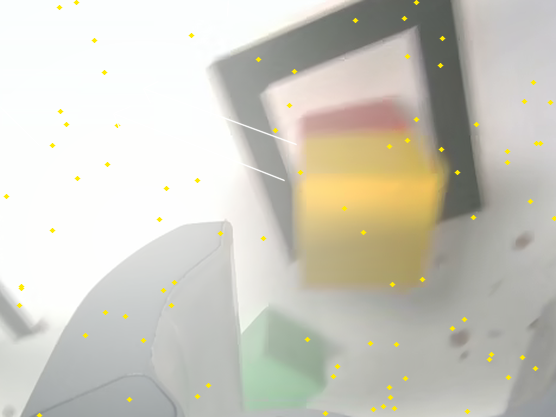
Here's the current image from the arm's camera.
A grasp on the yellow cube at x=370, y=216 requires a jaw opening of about 0.04 m.
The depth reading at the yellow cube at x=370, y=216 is 0.14 m.
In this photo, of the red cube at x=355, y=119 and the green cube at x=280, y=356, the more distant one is the green cube.
